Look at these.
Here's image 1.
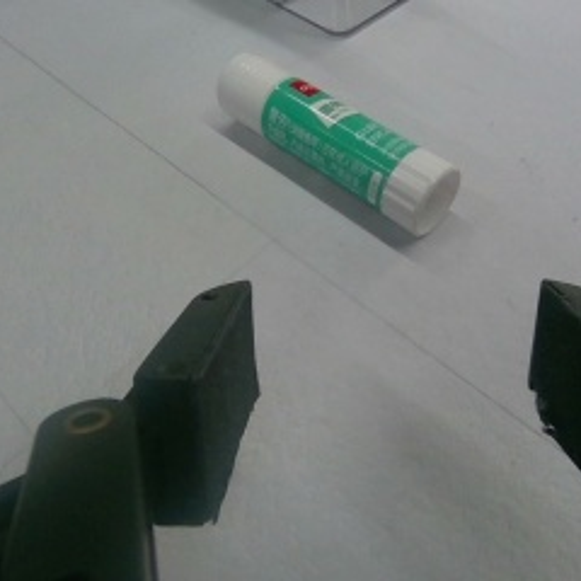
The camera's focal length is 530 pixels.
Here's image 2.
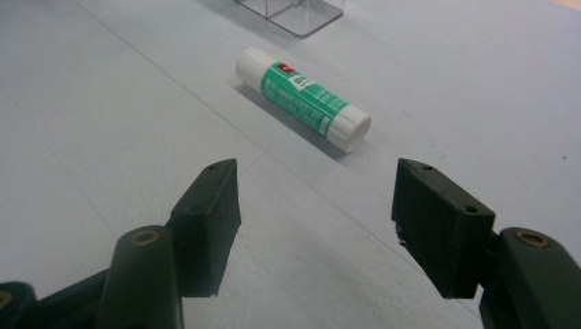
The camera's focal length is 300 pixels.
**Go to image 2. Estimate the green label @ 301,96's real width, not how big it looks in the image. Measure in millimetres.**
22 mm

